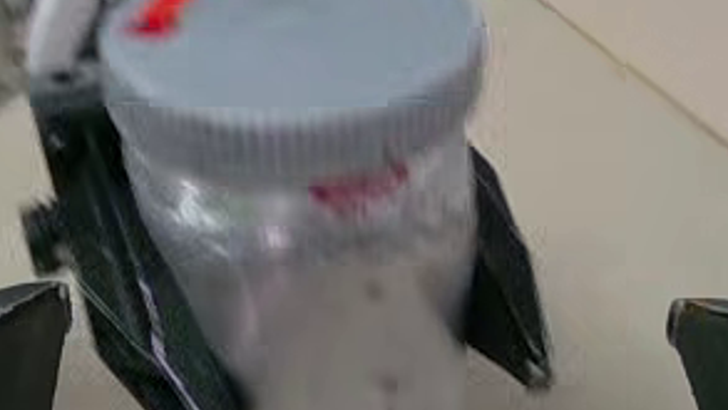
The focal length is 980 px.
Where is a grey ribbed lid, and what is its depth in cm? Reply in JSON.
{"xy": [262, 65], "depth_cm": 12.1}
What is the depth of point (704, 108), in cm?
44.1
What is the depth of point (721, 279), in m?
0.350
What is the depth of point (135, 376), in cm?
13.9
